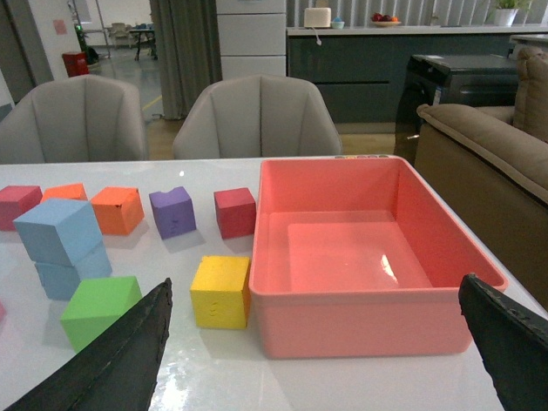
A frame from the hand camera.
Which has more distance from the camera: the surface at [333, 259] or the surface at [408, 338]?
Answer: surface at [333, 259]
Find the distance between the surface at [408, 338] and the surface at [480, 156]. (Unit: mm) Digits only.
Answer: 1148
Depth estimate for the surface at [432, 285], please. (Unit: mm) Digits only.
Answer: 464
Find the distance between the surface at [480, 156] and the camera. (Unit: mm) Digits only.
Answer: 1267
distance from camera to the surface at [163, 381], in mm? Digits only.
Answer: 357
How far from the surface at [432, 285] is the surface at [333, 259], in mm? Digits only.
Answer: 141
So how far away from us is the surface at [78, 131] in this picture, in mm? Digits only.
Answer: 1072
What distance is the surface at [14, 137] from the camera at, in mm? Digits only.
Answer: 988
